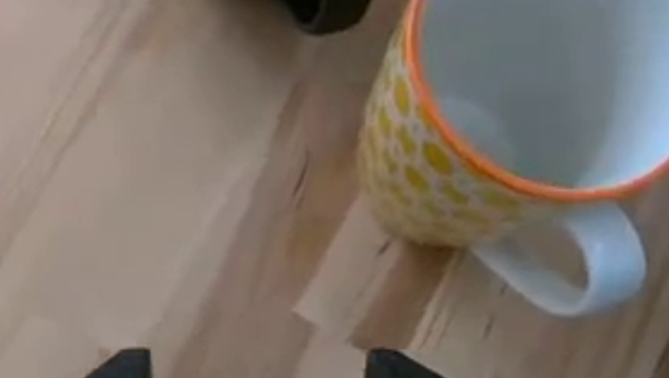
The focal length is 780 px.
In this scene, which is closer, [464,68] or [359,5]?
[359,5]

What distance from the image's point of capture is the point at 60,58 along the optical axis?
1.014 ft

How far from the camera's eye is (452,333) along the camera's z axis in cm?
30.7

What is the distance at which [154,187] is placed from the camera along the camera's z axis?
0.988 ft

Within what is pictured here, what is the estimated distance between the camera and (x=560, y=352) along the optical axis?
313mm

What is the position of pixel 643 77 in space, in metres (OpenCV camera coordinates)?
(0.090, -0.032, 0.252)

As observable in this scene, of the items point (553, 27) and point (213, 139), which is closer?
point (553, 27)

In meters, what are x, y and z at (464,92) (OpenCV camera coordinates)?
(0.050, -0.038, 0.324)

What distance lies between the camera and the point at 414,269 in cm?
31.2

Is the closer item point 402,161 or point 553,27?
point 402,161

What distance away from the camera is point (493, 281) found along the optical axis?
0.317 m

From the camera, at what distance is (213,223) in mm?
302

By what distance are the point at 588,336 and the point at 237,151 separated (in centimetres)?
15.5

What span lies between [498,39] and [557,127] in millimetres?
40

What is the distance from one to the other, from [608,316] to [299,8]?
0.169m

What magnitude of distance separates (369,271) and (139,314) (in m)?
0.091

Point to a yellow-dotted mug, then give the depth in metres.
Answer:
(529, 77), 0.297 metres

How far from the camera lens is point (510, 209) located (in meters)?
0.227
